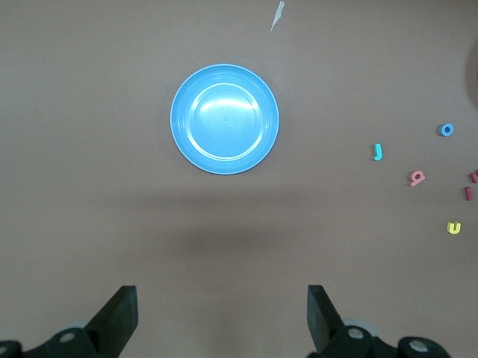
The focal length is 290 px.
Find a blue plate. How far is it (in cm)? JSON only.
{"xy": [225, 111], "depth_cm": 54.0}
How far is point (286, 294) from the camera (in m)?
0.62
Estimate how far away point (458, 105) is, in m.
0.57
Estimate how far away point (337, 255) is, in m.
0.61
